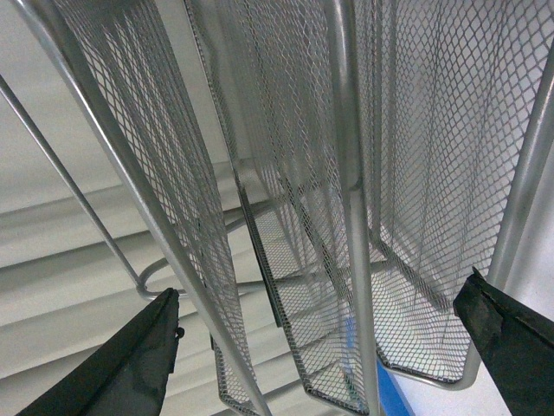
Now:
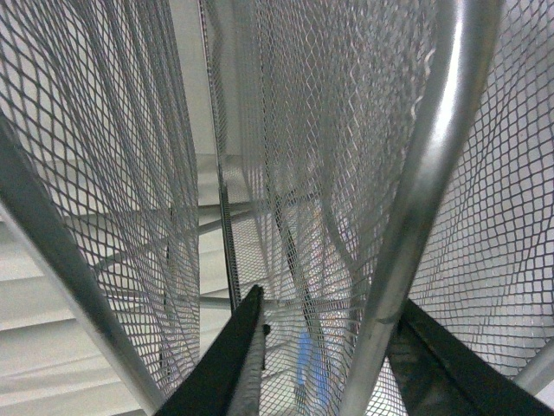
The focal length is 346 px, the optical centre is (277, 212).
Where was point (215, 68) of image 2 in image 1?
[216, 82]
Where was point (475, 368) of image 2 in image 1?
on the gripper
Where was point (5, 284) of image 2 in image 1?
[63, 311]
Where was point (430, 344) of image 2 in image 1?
on the gripper
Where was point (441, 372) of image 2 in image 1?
on the gripper
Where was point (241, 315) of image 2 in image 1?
on the gripper
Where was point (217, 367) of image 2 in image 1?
on the gripper
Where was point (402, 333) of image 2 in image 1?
on the gripper
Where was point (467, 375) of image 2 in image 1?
on the gripper
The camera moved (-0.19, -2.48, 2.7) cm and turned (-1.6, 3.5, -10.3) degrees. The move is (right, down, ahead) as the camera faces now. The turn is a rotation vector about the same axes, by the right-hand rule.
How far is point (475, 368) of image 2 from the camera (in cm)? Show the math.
Match in image 1: it moves with the camera, so can't triangulate
Depth by eye: about 6.4 cm
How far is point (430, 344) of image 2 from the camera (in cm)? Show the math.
Match in image 1: it moves with the camera, so can't triangulate
Depth by eye: about 7.1 cm
